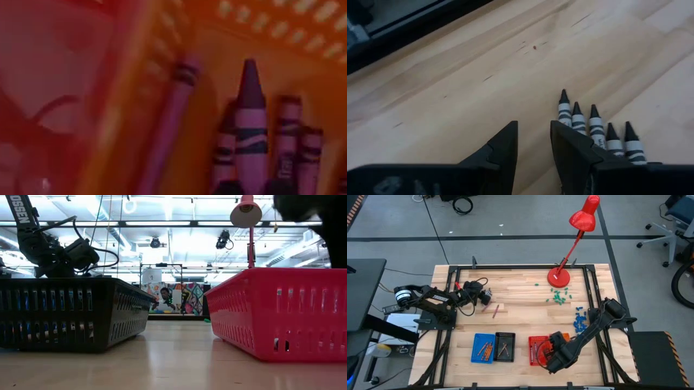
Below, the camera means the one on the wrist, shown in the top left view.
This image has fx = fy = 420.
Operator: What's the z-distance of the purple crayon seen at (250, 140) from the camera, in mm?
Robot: In this image, the depth of the purple crayon seen at (250, 140) is roughly 98 mm.
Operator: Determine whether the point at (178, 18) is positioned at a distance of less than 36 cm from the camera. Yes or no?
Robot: yes
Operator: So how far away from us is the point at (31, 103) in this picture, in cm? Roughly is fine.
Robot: The depth of the point at (31, 103) is 16 cm.
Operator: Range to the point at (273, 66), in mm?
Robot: The camera is separated from the point at (273, 66) by 159 mm.
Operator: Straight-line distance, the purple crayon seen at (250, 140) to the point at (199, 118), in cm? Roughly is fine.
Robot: The Euclidean distance from the purple crayon seen at (250, 140) to the point at (199, 118) measures 6 cm.
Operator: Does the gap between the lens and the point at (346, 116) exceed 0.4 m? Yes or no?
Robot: no
